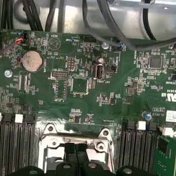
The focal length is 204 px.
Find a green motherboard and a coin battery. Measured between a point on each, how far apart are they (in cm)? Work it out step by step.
Green motherboard: at (107, 96), depth ≈ 20.4 cm
Coin battery: at (31, 59), depth ≈ 19.7 cm
Difference in the image plane ≈ 8.3 cm
Depth difference = 20.4 − 19.7 = 0.7 cm
Distance = √(difference in the image plane² + depth difference²) = √(8.3² + 0.7²) = 8.3 cm
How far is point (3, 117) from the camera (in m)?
0.19
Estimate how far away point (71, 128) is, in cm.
20.5
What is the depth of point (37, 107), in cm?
20.4
